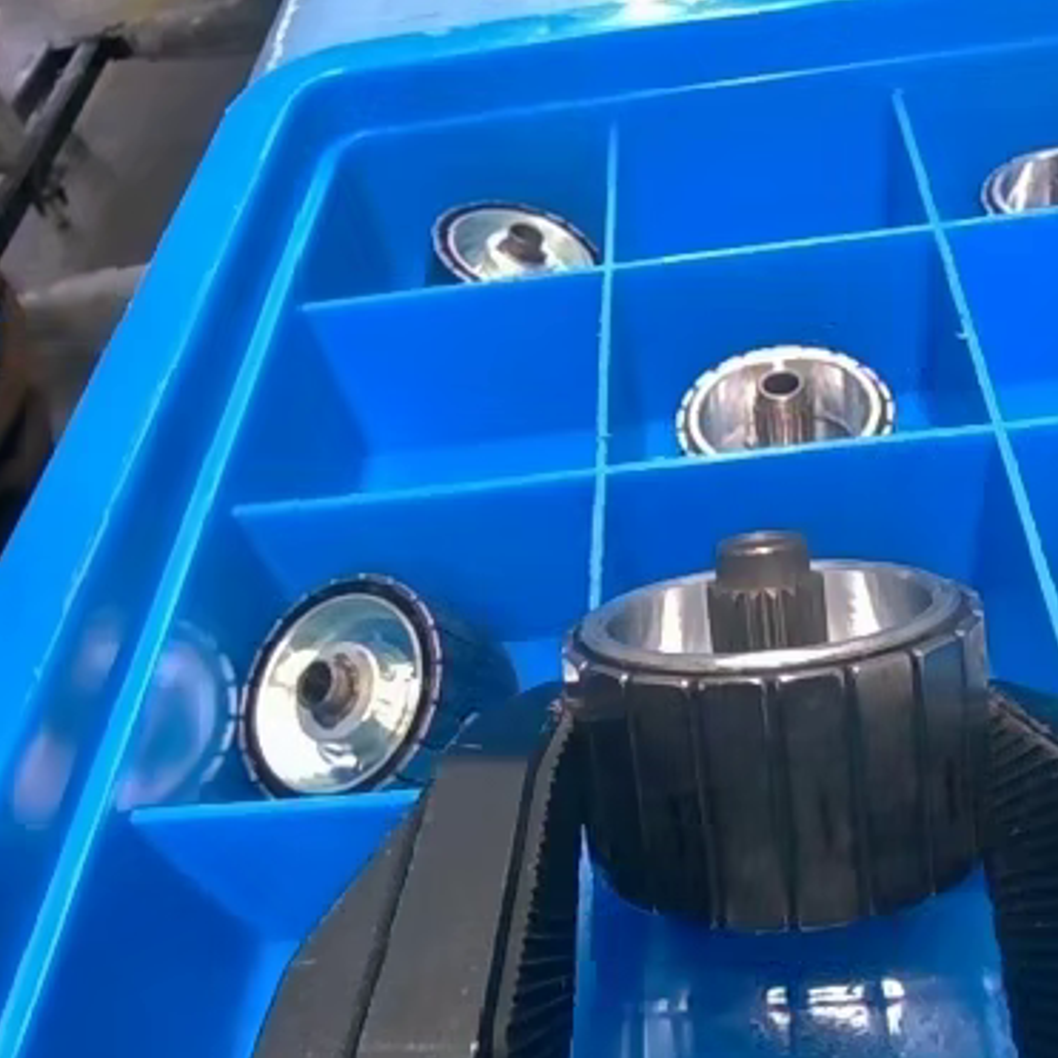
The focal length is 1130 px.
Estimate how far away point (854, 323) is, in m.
0.176
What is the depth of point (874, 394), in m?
0.163
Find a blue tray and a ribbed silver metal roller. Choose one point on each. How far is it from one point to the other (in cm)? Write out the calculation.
Blue tray: pixel (1, 1050), depth ≈ 9.5 cm
Ribbed silver metal roller: pixel (782, 708), depth ≈ 8.7 cm
Difference across the image ≈ 7.2 cm
Depth difference = 9.5 − 8.7 = 0.8 cm
Total distance = √(difference across the image² + depth difference²) = √(7.2² + 0.8²) = 7.2 cm
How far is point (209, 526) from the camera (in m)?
0.140
